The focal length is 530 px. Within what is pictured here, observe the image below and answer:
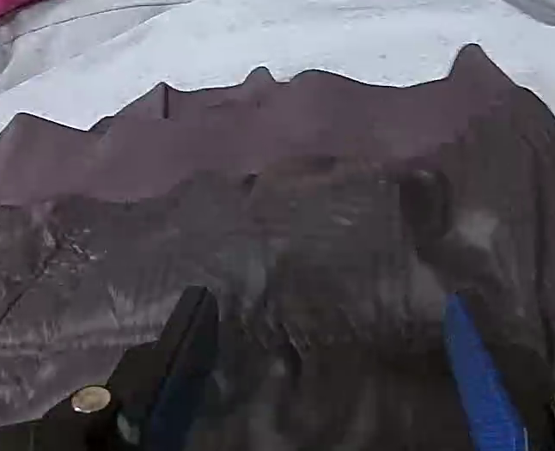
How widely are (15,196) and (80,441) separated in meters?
0.283

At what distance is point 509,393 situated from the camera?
0.078m

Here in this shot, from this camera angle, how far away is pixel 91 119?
45.6cm

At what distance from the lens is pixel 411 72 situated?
350mm

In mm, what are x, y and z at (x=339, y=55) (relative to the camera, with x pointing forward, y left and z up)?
(395, -48, 132)

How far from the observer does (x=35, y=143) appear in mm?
340

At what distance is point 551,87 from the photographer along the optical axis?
0.294m

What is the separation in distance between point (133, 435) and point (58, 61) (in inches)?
24.25

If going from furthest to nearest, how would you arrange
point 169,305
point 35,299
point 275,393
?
point 35,299 > point 169,305 > point 275,393

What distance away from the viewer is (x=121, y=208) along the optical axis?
9.57 inches

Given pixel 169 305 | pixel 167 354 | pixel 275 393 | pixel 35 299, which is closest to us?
pixel 167 354

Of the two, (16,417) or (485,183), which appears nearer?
(16,417)

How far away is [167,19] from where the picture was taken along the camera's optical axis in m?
0.543

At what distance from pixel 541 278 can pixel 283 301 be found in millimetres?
87

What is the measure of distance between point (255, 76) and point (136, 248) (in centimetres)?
19.7

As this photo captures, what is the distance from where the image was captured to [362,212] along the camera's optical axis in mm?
192

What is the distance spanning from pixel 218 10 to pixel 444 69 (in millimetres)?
281

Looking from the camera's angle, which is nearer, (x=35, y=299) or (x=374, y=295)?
(x=374, y=295)

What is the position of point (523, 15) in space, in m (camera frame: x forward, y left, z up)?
(0.354, -0.191, 0.161)

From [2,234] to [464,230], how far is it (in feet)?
0.739

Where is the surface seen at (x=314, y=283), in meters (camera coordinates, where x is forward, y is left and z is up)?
(0.179, -0.013, -0.020)

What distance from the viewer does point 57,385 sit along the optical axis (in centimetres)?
17.0
